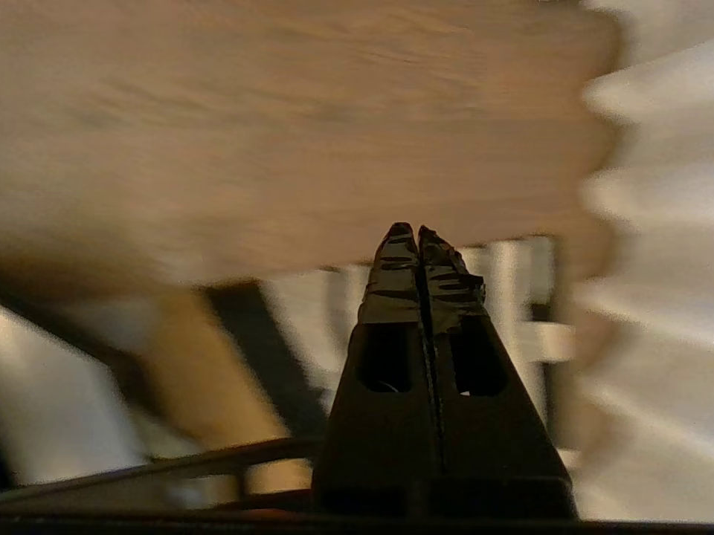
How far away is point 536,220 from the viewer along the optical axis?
2.856 ft

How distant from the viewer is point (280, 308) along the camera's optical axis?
73.2cm

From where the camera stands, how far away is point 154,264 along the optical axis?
2.181 feet

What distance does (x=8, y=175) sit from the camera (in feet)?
1.966

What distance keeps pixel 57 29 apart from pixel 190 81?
160 millimetres

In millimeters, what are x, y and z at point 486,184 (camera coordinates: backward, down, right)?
(-822, -143, 223)

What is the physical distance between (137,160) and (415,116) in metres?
0.414

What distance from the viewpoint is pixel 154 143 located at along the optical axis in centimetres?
64.8

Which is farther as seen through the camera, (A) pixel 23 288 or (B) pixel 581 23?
(B) pixel 581 23

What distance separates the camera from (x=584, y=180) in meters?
0.894

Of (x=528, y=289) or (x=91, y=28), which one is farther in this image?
(x=528, y=289)

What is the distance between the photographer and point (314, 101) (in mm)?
710

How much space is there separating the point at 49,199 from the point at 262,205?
0.266 metres

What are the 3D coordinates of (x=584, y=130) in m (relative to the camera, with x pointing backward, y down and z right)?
(-0.879, -0.255, 0.424)

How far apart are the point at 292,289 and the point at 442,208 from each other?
282 millimetres

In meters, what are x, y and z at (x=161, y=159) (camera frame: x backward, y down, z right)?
(-0.653, -0.146, -0.262)

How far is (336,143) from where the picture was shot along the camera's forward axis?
727 mm

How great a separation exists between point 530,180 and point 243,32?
532mm

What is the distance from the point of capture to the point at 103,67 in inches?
24.36

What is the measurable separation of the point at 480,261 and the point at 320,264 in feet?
0.940
